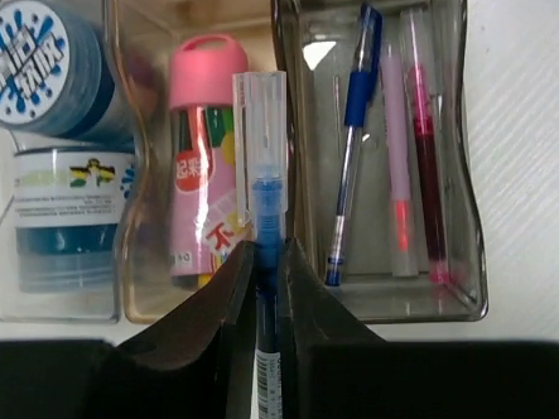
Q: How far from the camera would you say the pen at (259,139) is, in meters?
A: The pen at (259,139) sits about 0.131 m away.
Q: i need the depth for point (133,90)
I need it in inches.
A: Looks like 9.7 in.
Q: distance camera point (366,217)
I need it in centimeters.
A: It's roughly 26.8 cm from the lens.
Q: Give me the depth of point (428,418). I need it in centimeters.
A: The depth is 3.1 cm.
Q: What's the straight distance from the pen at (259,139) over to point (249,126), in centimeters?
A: My estimate is 0.4 cm.
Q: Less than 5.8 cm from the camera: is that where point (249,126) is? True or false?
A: False.
